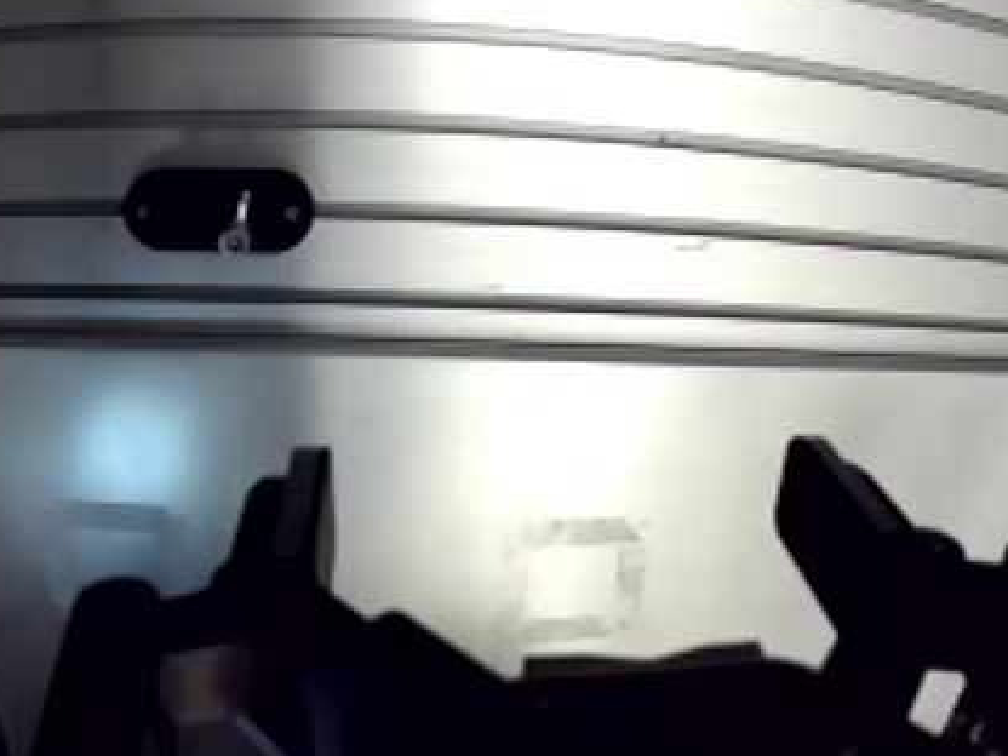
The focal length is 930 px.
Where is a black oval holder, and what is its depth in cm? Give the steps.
Location: (216, 209)
Opposite edges: (119, 210), (316, 210)
Size in pixels = 316 - 119 = 197 px
True size ≈ 10.9 cm
Depth = focal length × true size / size in pixels = 930 × 10.9 / 197 = 51.5 cm
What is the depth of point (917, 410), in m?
0.554
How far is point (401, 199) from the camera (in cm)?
50.4
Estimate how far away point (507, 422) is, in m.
0.550
